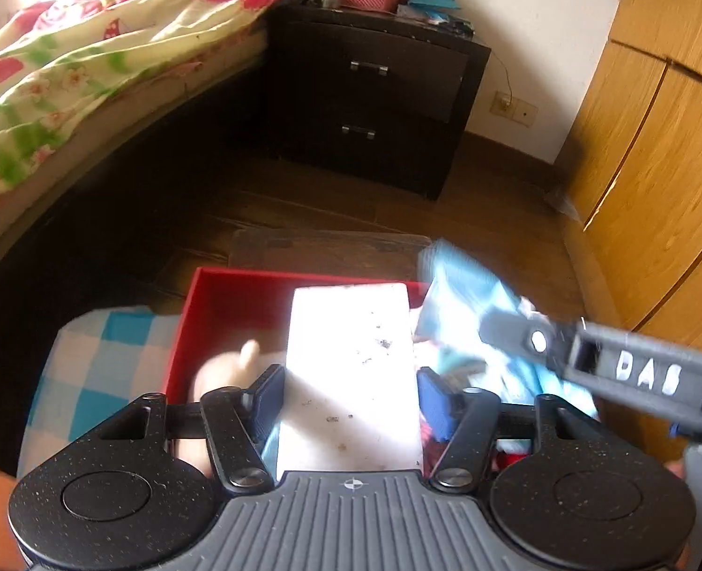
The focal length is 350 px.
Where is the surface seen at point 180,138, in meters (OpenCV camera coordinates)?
(-0.327, -0.283, 0.576)

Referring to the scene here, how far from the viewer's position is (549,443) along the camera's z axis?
6.6 cm

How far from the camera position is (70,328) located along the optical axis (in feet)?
0.918

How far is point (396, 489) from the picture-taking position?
59mm

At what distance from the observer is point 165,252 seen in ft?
2.339

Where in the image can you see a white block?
[352, 375]

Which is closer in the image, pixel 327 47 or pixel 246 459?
pixel 246 459

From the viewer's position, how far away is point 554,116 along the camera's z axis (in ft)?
3.382

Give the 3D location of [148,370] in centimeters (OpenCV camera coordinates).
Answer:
(-18.5, 7.6, 27.5)

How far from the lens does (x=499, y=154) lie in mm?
1192

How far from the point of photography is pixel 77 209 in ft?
1.225

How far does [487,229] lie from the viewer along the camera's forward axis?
0.965m

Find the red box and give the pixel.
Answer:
[223, 295]

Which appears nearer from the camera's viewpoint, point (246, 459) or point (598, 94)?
point (246, 459)

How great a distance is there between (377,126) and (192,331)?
0.787 metres

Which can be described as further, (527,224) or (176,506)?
(527,224)

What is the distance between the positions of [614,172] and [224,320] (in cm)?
101.5

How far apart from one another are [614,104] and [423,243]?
891 mm

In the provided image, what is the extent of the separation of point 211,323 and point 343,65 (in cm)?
75.2
